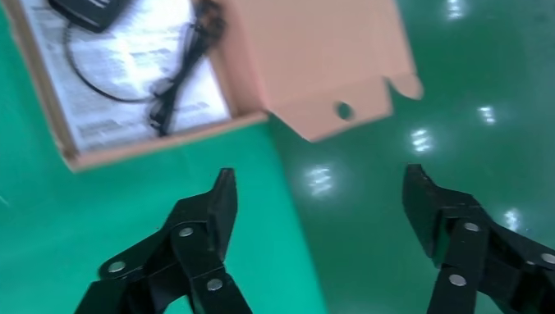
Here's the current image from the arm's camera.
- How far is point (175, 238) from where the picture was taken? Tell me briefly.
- Maybe 0.107 m.
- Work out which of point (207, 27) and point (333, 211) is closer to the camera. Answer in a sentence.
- Pretty sure it's point (207, 27).
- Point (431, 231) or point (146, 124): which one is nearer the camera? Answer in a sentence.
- Point (431, 231) is in front.
